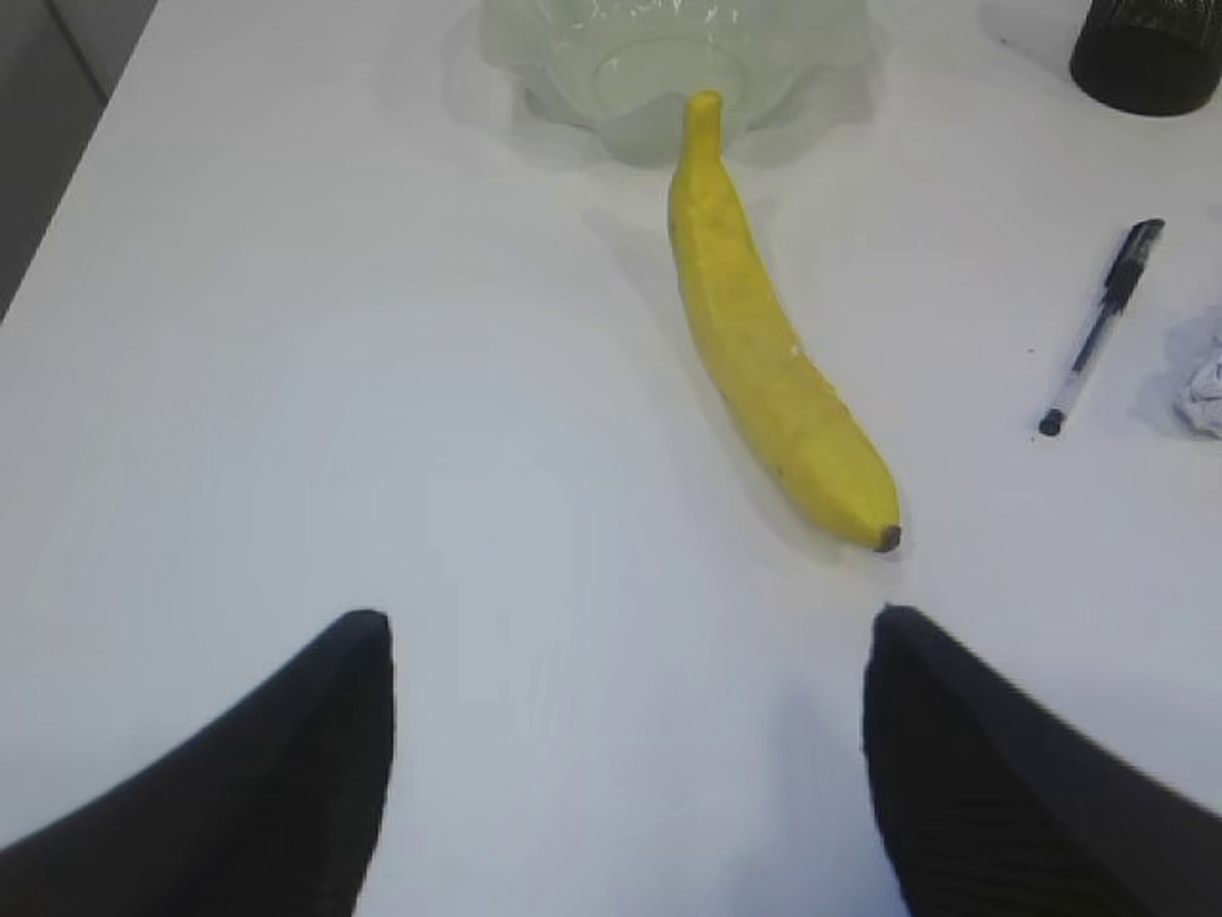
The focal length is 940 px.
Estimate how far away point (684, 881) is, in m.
0.308
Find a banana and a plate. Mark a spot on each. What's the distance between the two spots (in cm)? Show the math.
Banana: at (774, 356), depth ~ 39.1 cm
Plate: at (573, 65), depth ~ 56.2 cm
Gap in the image plane ~ 20.7 cm
Depth gap = 56.2 - 39.1 = 17.1 cm
Straight-line distance = sqrt(gap in the image plane**2 + depth gap**2) = sqrt(20.7**2 + 17.1**2) = 26.8 cm
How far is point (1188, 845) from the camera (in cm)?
7.0
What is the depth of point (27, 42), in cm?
106.0
